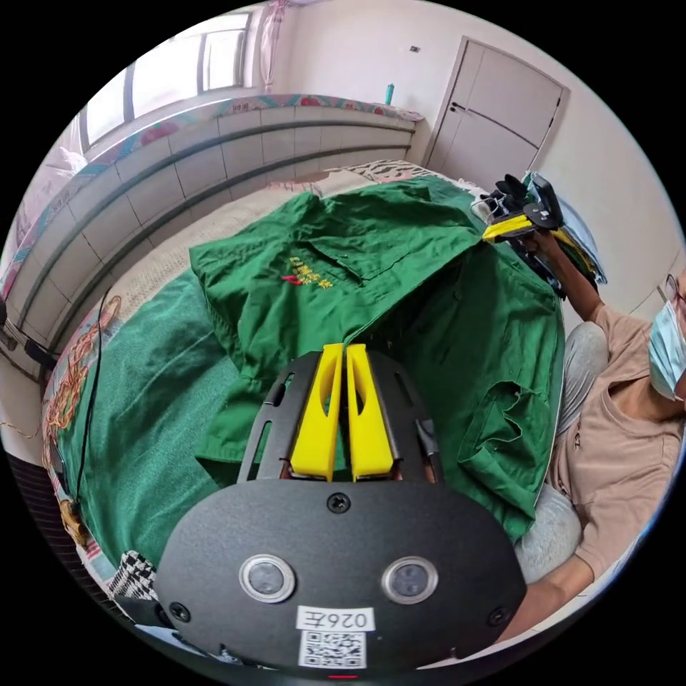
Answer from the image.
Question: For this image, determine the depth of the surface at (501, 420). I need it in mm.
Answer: 236 mm

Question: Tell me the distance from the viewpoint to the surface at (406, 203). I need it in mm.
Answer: 478 mm

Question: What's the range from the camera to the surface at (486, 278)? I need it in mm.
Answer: 374 mm

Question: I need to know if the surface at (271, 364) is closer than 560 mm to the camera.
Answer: yes

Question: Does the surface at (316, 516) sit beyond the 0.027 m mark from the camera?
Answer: yes

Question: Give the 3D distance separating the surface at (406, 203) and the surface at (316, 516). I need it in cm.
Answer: 66.6 cm

